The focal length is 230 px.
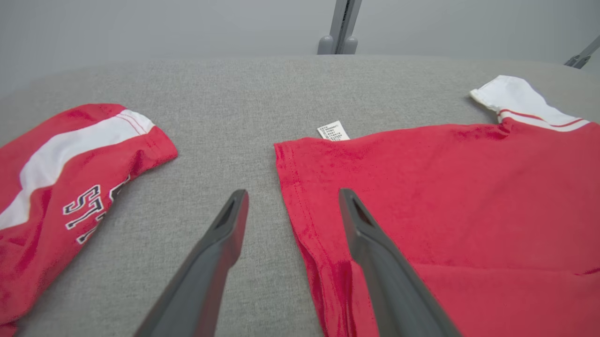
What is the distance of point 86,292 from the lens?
14.3 centimetres

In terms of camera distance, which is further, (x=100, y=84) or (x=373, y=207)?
(x=100, y=84)

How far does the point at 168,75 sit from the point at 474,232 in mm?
361

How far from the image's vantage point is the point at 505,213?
194mm

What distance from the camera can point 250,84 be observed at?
27.3cm

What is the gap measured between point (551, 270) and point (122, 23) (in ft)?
2.63

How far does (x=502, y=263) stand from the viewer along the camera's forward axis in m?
0.17

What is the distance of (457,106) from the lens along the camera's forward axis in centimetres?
28.1

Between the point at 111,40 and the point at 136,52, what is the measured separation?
5.3 centimetres

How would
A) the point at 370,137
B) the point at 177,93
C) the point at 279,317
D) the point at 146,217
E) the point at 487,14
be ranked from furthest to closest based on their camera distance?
the point at 487,14, the point at 177,93, the point at 370,137, the point at 146,217, the point at 279,317

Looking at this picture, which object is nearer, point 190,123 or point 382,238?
point 382,238

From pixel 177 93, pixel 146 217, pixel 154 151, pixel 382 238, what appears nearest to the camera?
pixel 382 238

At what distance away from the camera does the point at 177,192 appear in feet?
0.61

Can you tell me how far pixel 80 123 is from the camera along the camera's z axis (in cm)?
20.0

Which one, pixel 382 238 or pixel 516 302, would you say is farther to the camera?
pixel 516 302

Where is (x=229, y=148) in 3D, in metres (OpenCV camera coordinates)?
(-0.064, -0.027, 0.212)

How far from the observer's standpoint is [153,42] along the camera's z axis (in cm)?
54.3

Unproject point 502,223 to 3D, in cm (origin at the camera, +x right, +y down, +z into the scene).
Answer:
(17.3, 3.9, 18.9)

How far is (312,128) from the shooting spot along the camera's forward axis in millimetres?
235

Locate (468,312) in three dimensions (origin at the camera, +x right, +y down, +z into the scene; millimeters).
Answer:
(116, 93, 151)

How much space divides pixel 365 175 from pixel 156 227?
173 millimetres

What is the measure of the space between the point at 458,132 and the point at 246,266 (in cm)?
24.4

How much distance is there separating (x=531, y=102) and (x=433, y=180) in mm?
242
